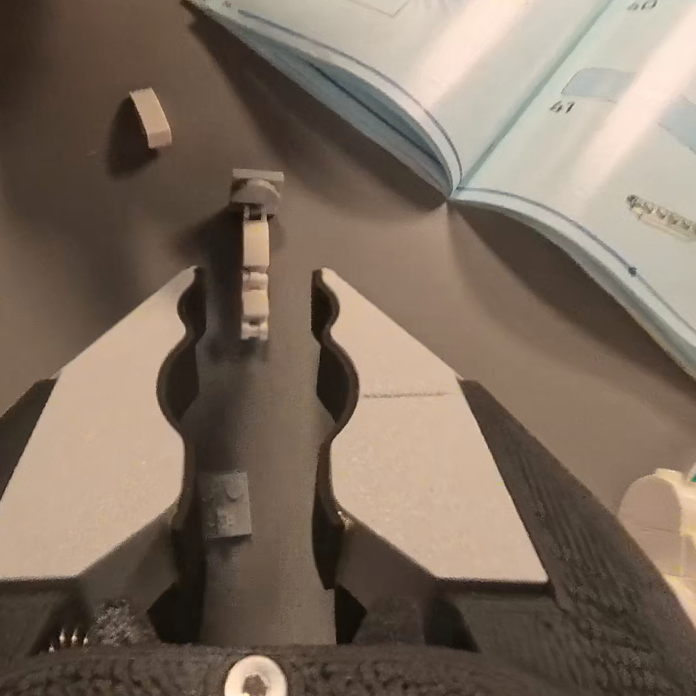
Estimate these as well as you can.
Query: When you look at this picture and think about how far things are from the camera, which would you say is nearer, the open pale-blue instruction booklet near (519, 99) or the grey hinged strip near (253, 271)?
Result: the grey hinged strip
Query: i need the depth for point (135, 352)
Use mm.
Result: approximately 97 mm
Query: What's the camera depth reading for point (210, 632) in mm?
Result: approximately 139 mm
